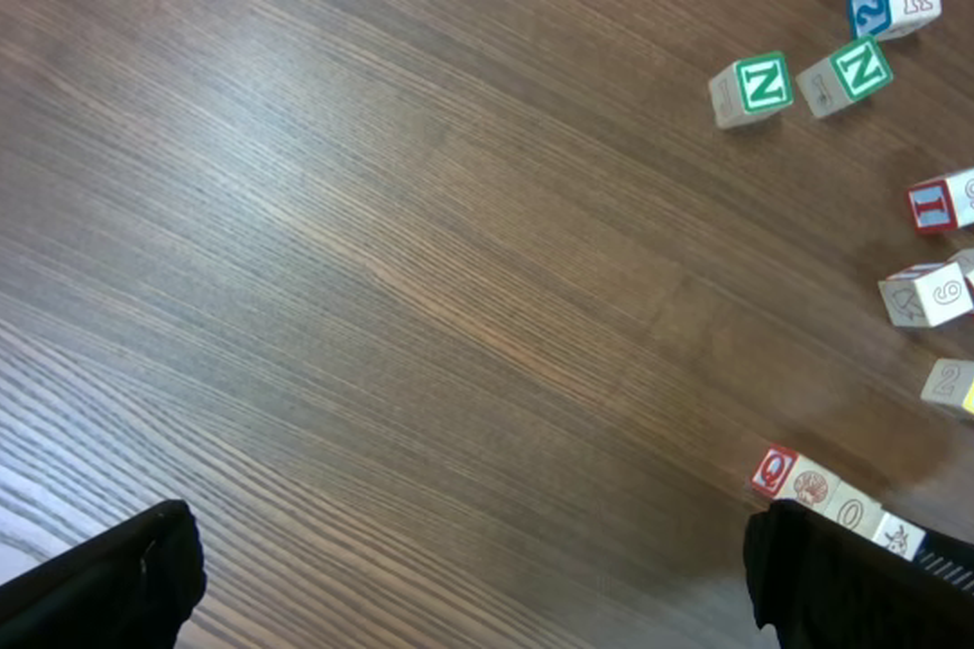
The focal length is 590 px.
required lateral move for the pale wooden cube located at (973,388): Right.
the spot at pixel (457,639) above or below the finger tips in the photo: Below.
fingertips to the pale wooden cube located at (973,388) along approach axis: 8.5 inches.
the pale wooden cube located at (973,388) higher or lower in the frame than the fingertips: Higher.
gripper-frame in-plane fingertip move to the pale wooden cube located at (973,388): 11.3 inches right, 4.3 inches down.
